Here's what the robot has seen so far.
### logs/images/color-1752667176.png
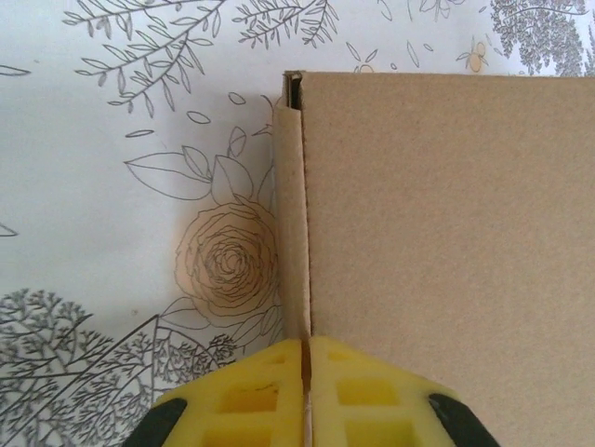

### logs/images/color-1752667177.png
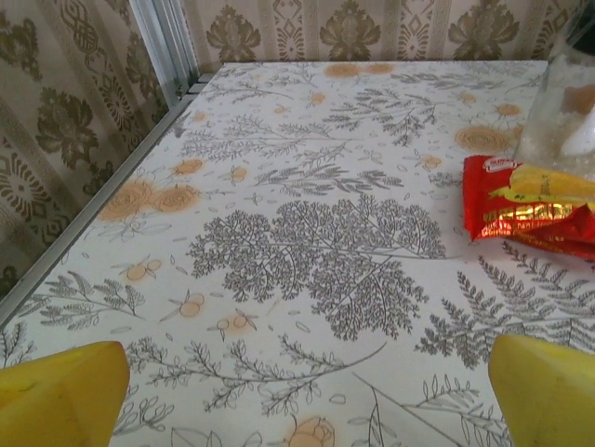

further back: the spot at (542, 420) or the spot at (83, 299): spot at (83, 299)
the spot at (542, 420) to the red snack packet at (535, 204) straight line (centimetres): 13.8
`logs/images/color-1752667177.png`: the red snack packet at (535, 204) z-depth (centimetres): 18.3
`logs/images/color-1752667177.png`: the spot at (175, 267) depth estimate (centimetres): 22.2
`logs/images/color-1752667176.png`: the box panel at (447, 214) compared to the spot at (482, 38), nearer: box panel at (447, 214)
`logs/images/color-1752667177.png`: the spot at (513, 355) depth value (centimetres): 8.3
